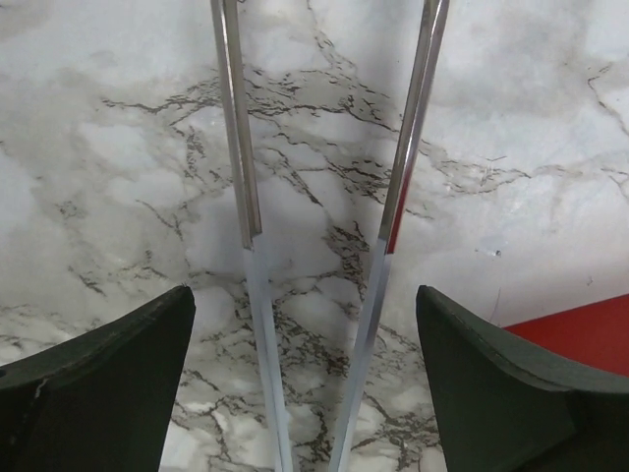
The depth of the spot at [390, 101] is 15.5 centimeters.
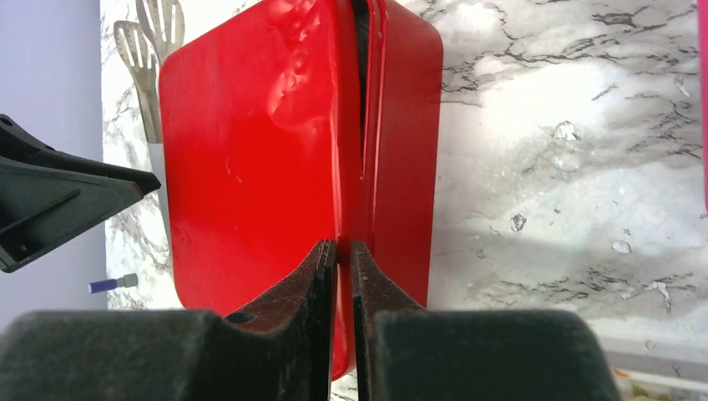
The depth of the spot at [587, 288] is 15.5 centimeters.
